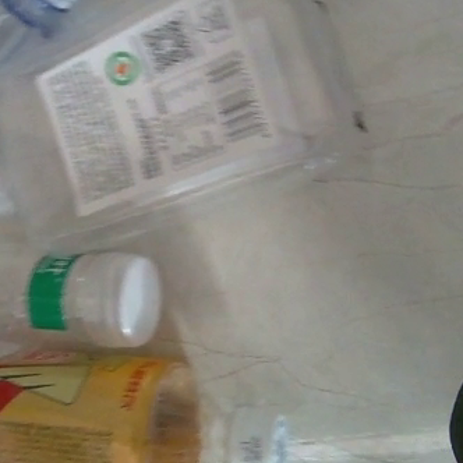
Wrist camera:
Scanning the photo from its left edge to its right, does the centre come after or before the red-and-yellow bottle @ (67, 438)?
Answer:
after
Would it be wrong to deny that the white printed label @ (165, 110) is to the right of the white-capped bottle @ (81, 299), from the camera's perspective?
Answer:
yes
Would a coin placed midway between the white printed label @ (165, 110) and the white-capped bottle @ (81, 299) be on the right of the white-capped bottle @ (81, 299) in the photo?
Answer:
yes
